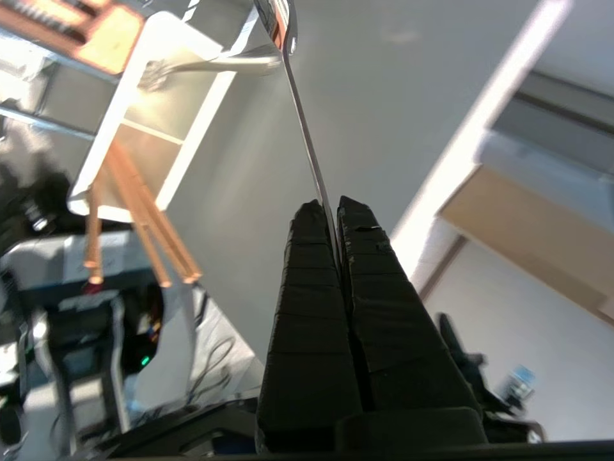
Let me know how far beyond point (334, 176) point (259, 171) sits along the viewing direction. [inches] Number only.
Answer: 2.4
How far is point (334, 176) located from point (258, 91) in inches? Number only.
Answer: 4.9
If I'm looking through this camera, how far away is point (121, 43) in inches? Number only.
Answer: 11.7
Compute the norm of the vector from point (220, 277) to point (121, 43). [inches] Number only.
Answer: 7.8
How distant is point (64, 43) from point (259, 171) in inches? Number only.
Answer: 6.5
Camera-wise, point (220, 277) or point (64, 43), which is closer?
Answer: point (64, 43)
camera to point (258, 91) distance pls
[inches] Number only.
Answer: 14.3
I want to know how far point (433, 168) is from the camera. [inches] Number only.
Answer: 9.5
